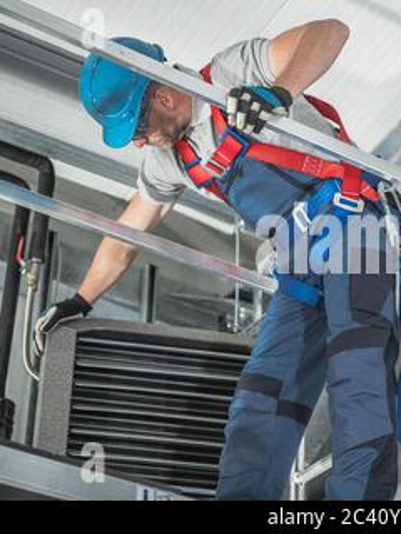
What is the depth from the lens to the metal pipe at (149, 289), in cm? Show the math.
Edges: (150, 263), (147, 322)
Physical size across the line of sight ≈ 26.9 cm
Apparent size = √((150 − 147)² + (322 − 263)²) = 59 px
Focal length ≈ 1150 px
Depth = focal length × physical size / apparent size = 1150 × 26.9 / 59 = 524.3 cm
